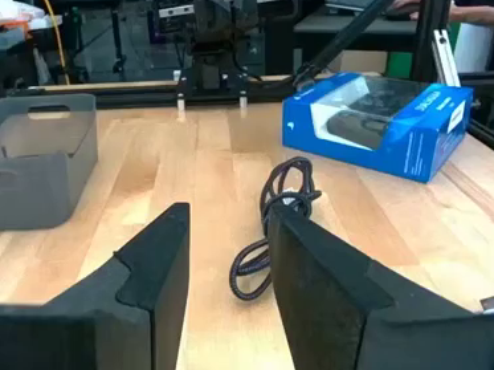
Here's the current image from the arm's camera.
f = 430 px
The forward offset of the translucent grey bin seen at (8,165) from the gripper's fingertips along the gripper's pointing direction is 26.7 cm.
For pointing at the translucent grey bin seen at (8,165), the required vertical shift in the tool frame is down.
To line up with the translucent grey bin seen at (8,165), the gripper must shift left.
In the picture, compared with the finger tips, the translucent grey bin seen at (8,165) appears higher.
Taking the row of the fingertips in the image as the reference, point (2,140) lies above it.
